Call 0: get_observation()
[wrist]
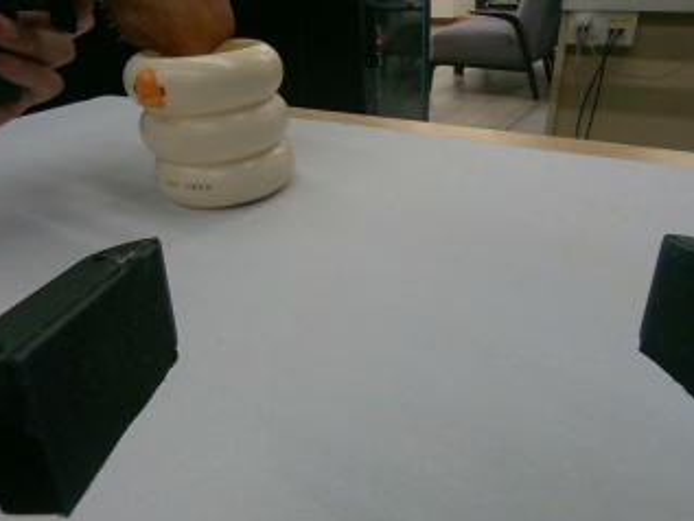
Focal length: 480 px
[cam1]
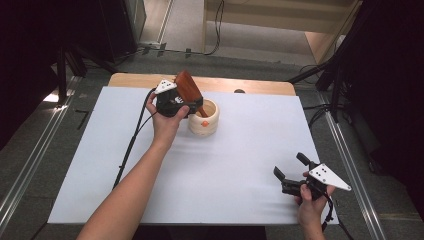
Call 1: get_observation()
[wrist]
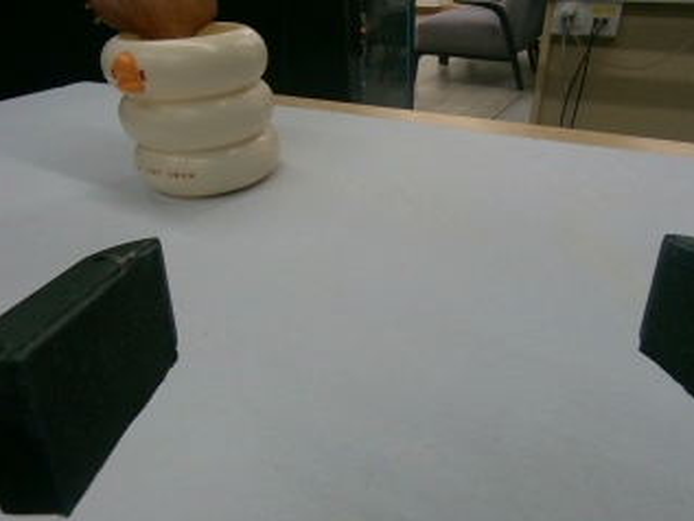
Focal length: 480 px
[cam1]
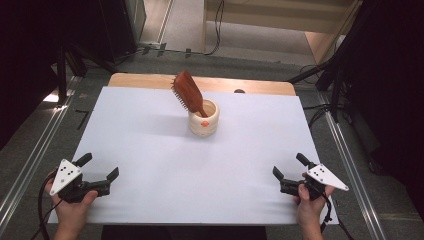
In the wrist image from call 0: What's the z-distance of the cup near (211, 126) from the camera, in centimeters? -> Around 30.1 cm.
